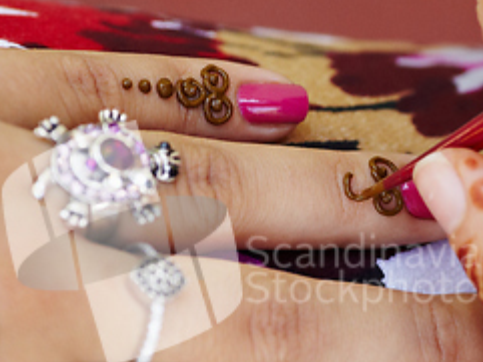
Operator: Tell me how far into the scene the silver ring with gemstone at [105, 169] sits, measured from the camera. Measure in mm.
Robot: 181mm.
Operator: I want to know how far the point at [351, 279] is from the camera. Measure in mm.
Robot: 200mm.
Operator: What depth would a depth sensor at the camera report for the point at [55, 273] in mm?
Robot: 174mm.
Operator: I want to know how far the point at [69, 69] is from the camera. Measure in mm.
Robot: 201mm.
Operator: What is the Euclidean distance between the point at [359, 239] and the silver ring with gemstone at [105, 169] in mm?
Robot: 54mm.
